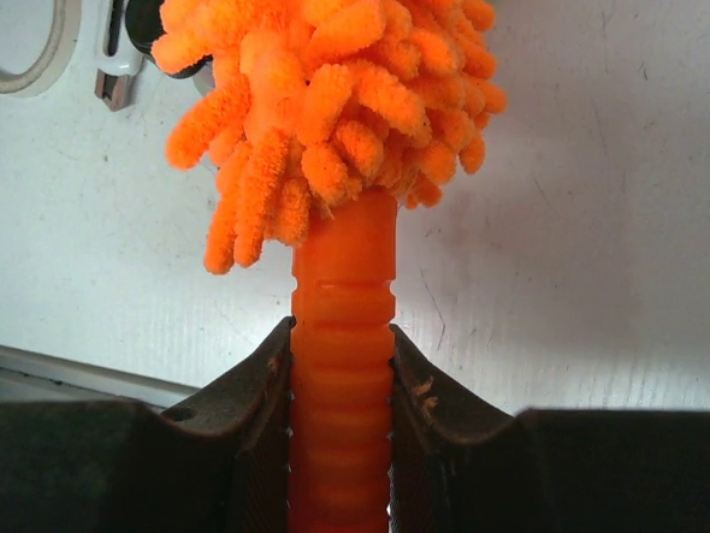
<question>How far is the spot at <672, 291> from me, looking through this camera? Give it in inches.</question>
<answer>About 7.3in from the camera.</answer>
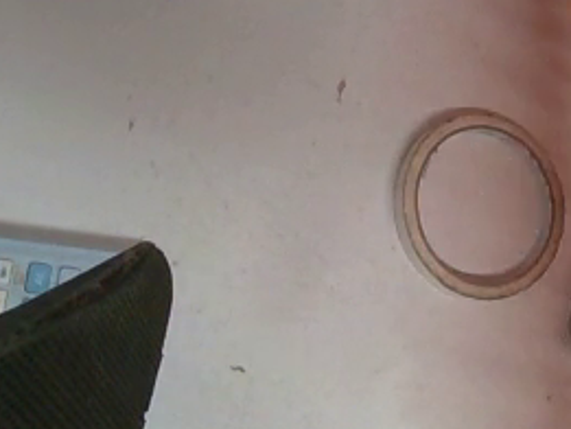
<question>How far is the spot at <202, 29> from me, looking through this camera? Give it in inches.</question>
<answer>About 15.3in from the camera.</answer>
